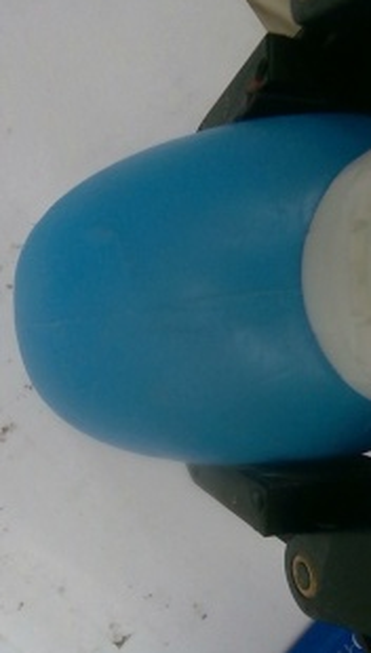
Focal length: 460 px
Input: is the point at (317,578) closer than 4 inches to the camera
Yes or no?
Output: Yes.
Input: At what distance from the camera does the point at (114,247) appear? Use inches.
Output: 3.3
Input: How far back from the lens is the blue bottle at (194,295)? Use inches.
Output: 3.0
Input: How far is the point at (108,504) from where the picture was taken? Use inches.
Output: 8.8
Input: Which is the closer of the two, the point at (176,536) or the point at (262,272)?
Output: point at (262,272)
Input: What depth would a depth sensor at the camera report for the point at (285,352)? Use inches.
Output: 2.8
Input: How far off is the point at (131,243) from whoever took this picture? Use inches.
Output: 3.3
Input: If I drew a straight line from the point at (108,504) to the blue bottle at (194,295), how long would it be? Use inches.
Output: 7.0
